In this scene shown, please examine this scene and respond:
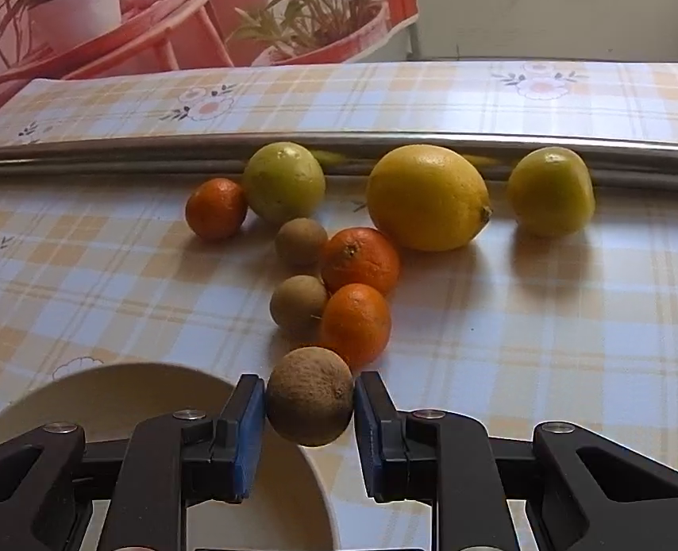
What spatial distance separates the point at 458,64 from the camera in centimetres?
44.5

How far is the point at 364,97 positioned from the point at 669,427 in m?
0.326

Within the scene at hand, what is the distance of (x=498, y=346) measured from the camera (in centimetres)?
26.4

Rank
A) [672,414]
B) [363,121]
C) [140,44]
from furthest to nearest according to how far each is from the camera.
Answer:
[140,44]
[363,121]
[672,414]

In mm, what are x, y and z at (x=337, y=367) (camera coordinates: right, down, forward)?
(0, 22, 138)

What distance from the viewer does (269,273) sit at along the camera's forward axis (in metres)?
0.325

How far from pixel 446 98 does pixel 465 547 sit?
39.6 cm

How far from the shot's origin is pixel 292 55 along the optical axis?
40.83 inches

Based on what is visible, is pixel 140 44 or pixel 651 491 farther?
pixel 140 44

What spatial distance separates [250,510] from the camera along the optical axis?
0.225m

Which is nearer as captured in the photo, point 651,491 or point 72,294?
point 651,491

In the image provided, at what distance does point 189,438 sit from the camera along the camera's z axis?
3.80 inches

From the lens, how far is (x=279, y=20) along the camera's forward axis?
0.983 meters

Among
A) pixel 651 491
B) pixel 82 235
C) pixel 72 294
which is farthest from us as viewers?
pixel 82 235

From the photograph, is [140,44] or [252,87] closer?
[252,87]

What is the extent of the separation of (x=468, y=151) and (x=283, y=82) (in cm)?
22.1

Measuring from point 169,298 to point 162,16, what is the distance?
2.164 ft

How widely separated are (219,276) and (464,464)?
26.4cm

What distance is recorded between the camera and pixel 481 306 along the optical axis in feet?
0.921

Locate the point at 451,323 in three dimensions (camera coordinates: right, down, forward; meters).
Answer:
(0.053, 0.023, 0.278)

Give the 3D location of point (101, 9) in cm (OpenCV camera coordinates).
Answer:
(-33.9, -37.9, 74.0)

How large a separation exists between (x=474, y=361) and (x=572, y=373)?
0.147 ft

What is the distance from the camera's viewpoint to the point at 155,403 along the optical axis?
0.256m
